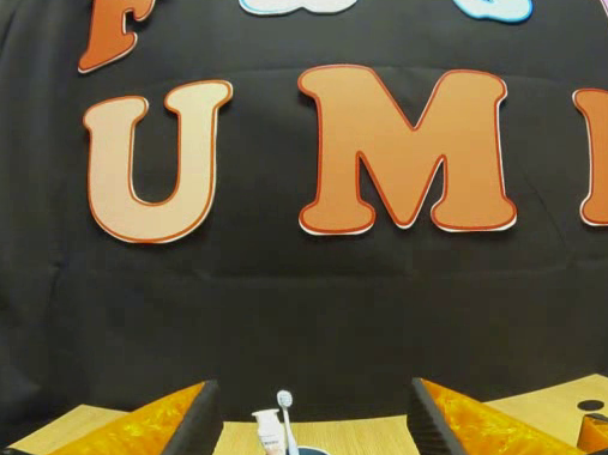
**How far from the camera would you say point (34, 436) is? Reply in plain English.**
The distance from the camera to point (34, 436) is 0.492 m.

**In this picture, how far from the camera is point (537, 313)? Reply in plain English.**
The scene depth at point (537, 313) is 0.642 m.

**I want to know how far point (224, 74) is from the camera. Reply in plain English.**
The camera sees point (224, 74) at a depth of 0.664 m.

**How far is point (221, 323) located from point (34, 436)? Reply in plain English.**
The Euclidean distance from point (221, 323) to point (34, 436) measures 0.489 m.

**Please report the distance between the lens and point (221, 323). Reply in plain English.**
From the look of it, point (221, 323) is 0.663 m from the camera.

